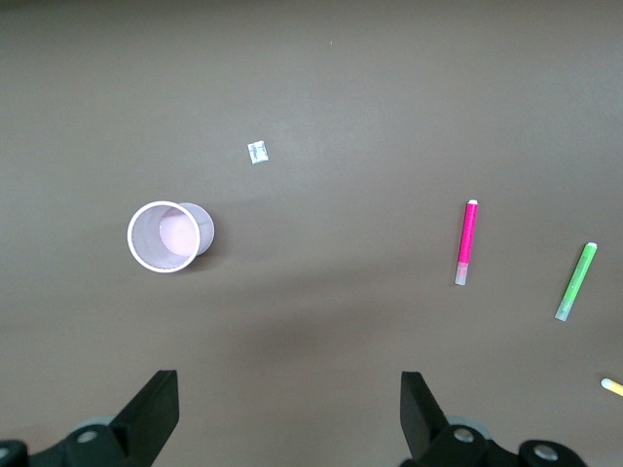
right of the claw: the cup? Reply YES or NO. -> NO
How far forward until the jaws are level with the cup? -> 15.4 inches
